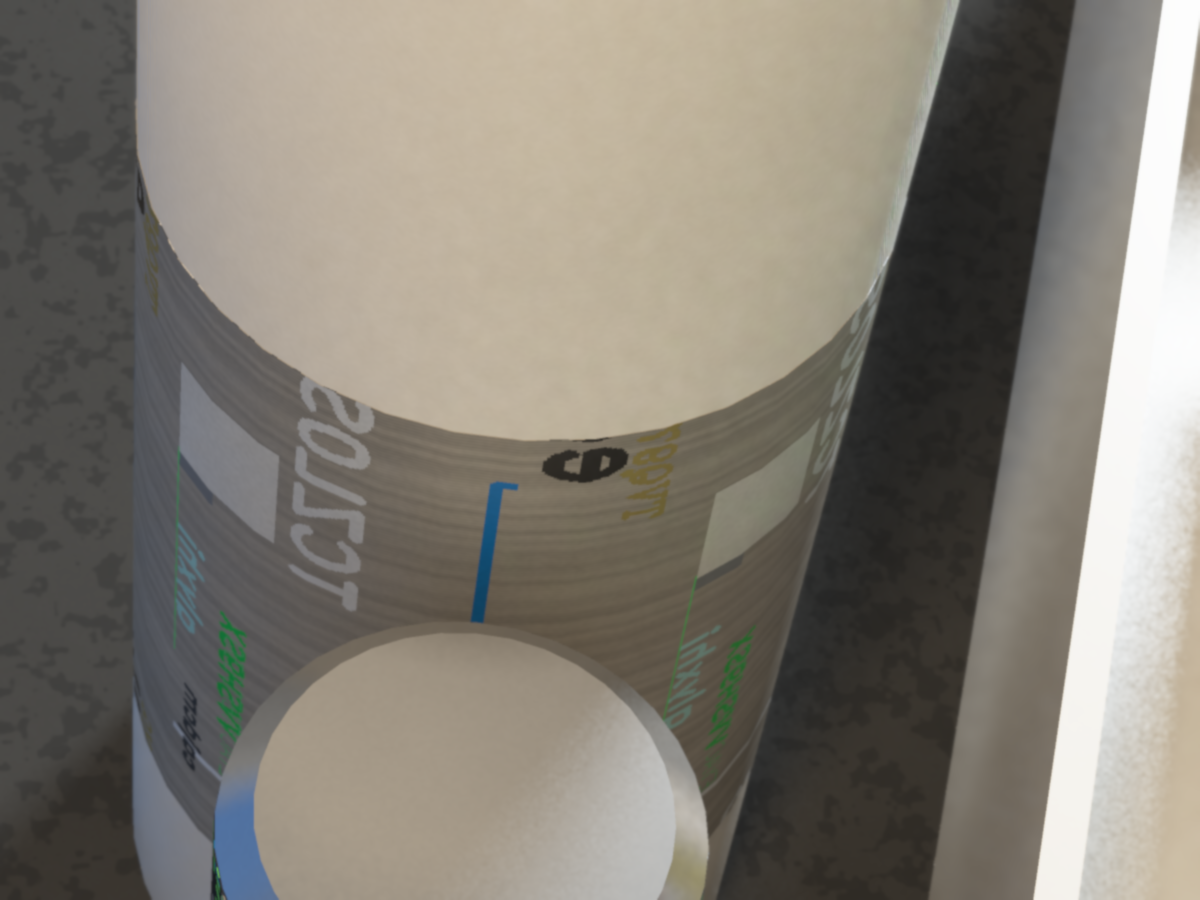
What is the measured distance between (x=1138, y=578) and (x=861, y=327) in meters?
0.17

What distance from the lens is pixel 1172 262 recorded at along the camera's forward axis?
62.1 cm

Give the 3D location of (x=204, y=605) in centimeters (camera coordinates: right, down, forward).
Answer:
(-4.8, 1.9, 45.4)

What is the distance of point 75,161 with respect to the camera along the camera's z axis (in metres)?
0.61

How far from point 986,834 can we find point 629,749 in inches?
3.76

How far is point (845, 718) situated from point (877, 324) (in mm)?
76

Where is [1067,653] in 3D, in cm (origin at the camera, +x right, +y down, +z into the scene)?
(5.4, 2.4, 43.5)

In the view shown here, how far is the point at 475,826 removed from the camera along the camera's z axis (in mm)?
395

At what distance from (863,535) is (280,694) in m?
0.20

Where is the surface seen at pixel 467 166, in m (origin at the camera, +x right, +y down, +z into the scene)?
(-0.013, -0.028, 0.364)

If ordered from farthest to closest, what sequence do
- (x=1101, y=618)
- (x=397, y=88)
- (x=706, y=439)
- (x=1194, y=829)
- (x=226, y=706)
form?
(x=1194, y=829) > (x=226, y=706) > (x=1101, y=618) > (x=706, y=439) > (x=397, y=88)

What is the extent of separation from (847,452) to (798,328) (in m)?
0.20

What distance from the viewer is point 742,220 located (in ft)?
1.23

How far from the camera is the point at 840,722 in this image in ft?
1.86

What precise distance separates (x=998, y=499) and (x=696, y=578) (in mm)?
160

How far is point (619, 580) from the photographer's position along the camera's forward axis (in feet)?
1.40

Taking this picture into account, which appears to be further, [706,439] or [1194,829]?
[1194,829]

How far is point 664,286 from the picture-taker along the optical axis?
38.1cm

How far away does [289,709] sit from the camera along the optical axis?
0.40m

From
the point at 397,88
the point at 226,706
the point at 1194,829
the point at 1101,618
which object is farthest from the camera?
the point at 1194,829

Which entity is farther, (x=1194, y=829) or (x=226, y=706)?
(x=1194, y=829)

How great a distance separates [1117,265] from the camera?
1.569 ft

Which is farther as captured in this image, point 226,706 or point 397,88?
point 226,706
